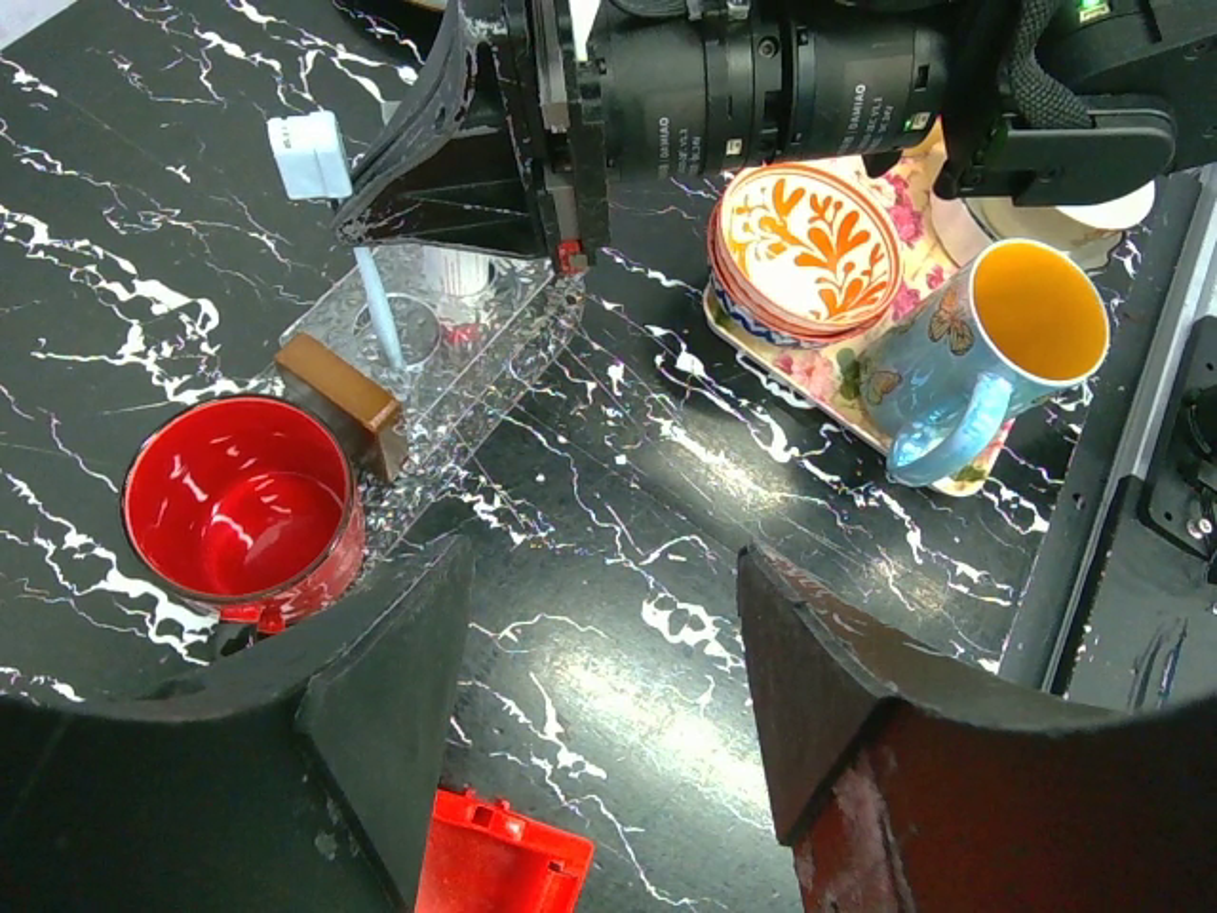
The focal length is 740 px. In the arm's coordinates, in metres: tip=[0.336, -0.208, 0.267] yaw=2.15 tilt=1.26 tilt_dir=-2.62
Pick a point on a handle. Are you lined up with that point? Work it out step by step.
Handle: at (919, 465)
Spot straight below the gripper: (510, 685)
Offset right in the picture ~ 0.210 m
Offset up in the picture ~ 0.117 m
Picture right, in the arm's axes = (cos(yaw), sin(yaw)) = (cos(2.15), sin(2.15)) = (-0.547, 0.837)
Picture up, in the arm's axes = (-sin(yaw), cos(yaw)) = (-0.837, -0.547)
Move = offset right * picture right + offset up * picture up = 0.210 * (-0.547, 0.837) + 0.117 * (-0.837, -0.547) = (-0.213, 0.112) m
Goal = tip + move = (0.336, -0.208) + (-0.213, 0.112) = (0.123, -0.096) m
Length of the move = sqrt((-0.213)**2 + 0.112**2) = 0.241 m
Lined up (within 0.02 m)? 0.241 >= 0.02, so no
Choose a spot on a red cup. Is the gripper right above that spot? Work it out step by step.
Red cup: at (242, 512)
Spot straight below the gripper: (510, 685)
Offset right in the picture ~ -0.140 m
Offset up in the picture ~ 0.077 m
Picture right, in the arm's axes = (cos(yaw), sin(yaw)) = (cos(2.15), sin(2.15)) = (-0.547, 0.837)
Picture up, in the arm's axes = (-sin(yaw), cos(yaw)) = (-0.837, -0.547)
Move = offset right * picture right + offset up * picture up = -0.140 * (-0.547, 0.837) + 0.077 * (-0.837, -0.547) = (0.012, -0.159) m
Goal = tip + move = (0.336, -0.208) + (0.012, -0.159) = (0.348, -0.367) m
Length of the move = sqrt(0.012**2 + (-0.159)**2) = 0.159 m
Lined up (within 0.02 m)? 0.159 >= 0.02, so no
